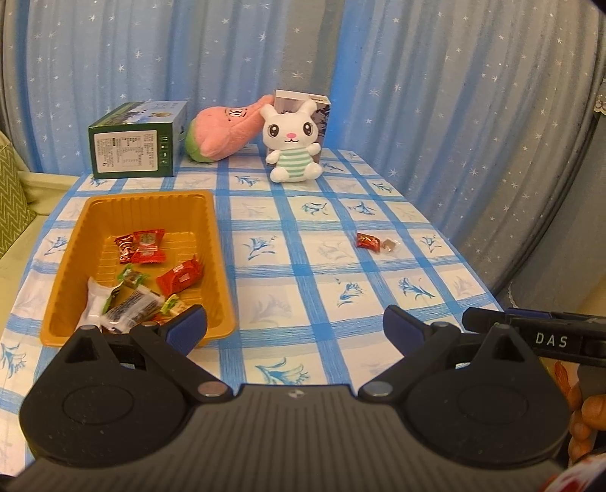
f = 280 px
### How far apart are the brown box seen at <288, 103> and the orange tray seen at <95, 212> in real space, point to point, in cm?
47.7cm

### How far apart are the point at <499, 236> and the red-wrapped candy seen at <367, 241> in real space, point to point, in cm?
103.9cm

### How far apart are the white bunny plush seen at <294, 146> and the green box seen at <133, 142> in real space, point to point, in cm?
35.5cm

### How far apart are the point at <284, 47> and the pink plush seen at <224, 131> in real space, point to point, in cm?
33.1cm

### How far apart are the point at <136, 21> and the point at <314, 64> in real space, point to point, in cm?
60.7cm

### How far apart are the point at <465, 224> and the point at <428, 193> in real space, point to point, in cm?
29.7cm

